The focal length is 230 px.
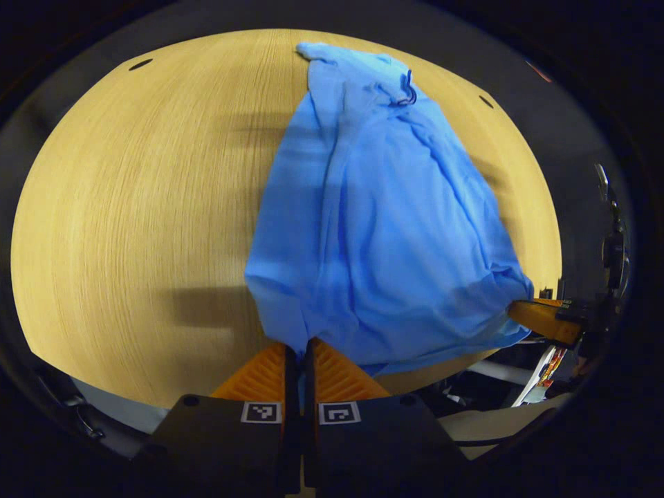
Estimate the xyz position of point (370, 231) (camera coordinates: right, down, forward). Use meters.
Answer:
(0.033, -0.017, 0.184)

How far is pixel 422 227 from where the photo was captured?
205mm

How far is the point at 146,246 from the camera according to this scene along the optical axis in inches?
5.42

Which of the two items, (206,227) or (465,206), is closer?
(206,227)

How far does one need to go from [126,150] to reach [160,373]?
0.862 feet

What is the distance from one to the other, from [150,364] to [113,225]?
0.16 m

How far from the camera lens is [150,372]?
0.13 meters

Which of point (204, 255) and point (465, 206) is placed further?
point (465, 206)

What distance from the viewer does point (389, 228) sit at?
19.0cm

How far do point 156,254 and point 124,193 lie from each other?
0.267ft

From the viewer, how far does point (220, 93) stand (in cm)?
16.3

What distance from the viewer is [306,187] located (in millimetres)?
180

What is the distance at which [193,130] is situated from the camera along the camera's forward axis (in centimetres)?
15.5

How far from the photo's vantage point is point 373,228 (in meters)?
0.18

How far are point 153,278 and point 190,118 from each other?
0.18 meters

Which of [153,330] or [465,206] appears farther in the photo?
[465,206]

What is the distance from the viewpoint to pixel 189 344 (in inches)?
5.66

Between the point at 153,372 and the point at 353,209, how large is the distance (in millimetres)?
259

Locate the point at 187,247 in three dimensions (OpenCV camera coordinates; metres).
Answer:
(-0.115, -0.002, 0.150)

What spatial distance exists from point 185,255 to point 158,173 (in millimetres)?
94

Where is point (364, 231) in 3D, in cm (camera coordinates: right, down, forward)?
(2.7, -1.7, 18.3)
